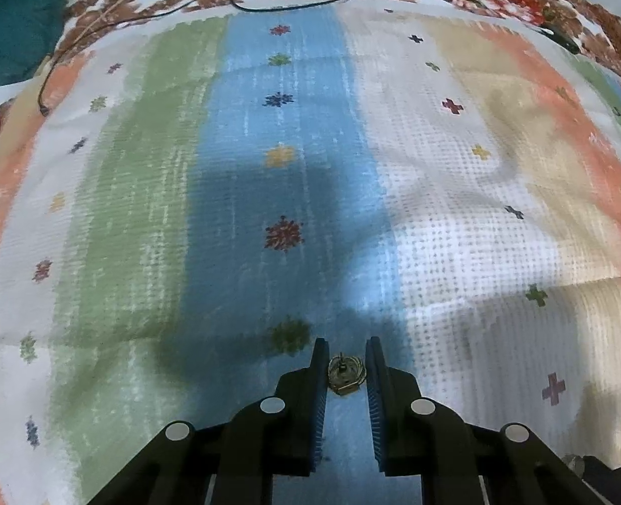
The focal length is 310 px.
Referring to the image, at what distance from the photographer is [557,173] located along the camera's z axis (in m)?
0.183

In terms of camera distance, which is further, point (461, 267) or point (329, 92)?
point (329, 92)

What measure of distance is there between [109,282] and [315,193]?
138 millimetres

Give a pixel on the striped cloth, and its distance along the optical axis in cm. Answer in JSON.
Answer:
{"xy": [141, 224], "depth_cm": 17.6}

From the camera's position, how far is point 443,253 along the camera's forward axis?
15.6 centimetres

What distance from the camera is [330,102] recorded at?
0.214 m

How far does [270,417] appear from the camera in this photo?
7.3 cm

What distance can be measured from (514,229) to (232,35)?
1.066 ft

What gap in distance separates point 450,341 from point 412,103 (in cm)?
18.0

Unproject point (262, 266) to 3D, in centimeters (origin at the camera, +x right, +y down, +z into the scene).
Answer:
(-2.5, 0.7, 16.2)

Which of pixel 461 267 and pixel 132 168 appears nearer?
pixel 461 267

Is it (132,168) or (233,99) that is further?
(233,99)

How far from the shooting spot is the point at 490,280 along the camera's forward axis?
0.490 ft

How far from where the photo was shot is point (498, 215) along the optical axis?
16.4cm

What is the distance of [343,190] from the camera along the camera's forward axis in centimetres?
17.9

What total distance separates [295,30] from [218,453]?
35.1cm

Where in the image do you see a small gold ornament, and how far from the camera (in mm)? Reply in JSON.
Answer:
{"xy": [345, 375], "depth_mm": 115}

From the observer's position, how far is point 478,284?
14.9 cm

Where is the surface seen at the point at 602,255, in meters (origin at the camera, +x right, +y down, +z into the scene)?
(0.214, -0.003, 0.152)
